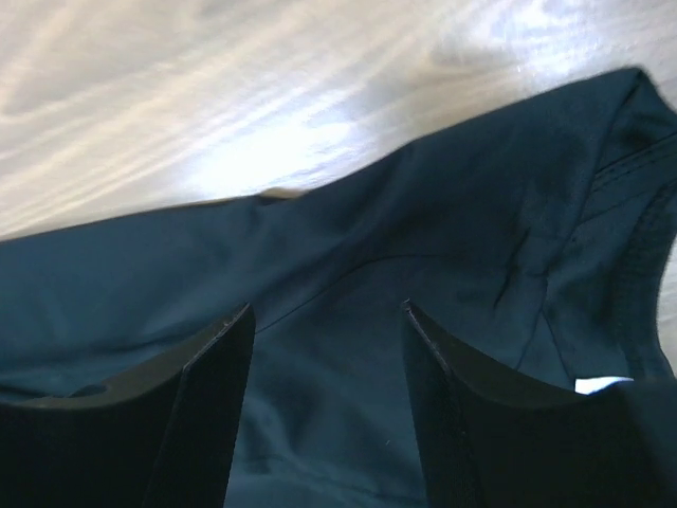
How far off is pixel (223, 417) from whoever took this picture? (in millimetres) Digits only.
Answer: 111
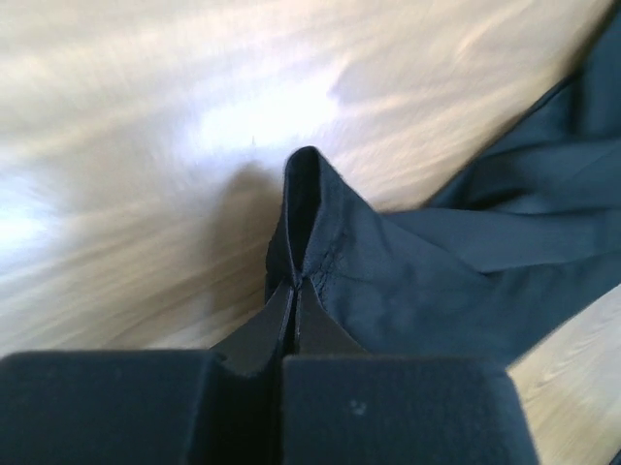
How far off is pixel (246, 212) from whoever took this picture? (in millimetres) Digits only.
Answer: 177
